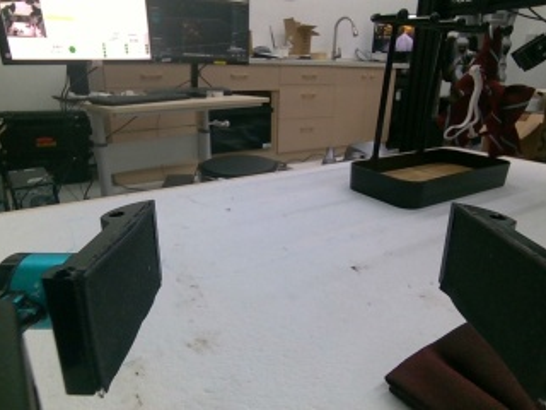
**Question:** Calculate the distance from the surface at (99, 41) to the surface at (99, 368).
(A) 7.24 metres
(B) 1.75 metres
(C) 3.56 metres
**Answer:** B

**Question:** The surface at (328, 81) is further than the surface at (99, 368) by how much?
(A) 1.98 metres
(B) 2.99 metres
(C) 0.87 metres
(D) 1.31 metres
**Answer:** B

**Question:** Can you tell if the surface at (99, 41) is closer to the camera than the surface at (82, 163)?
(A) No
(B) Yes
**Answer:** B

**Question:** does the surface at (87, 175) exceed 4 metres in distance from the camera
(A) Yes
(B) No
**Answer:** B

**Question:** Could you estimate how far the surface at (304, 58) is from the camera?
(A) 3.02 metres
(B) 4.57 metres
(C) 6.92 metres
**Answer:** A

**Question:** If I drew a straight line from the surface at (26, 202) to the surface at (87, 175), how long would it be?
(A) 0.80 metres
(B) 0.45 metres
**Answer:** A

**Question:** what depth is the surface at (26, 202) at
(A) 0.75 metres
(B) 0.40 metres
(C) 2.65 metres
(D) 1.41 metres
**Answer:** D

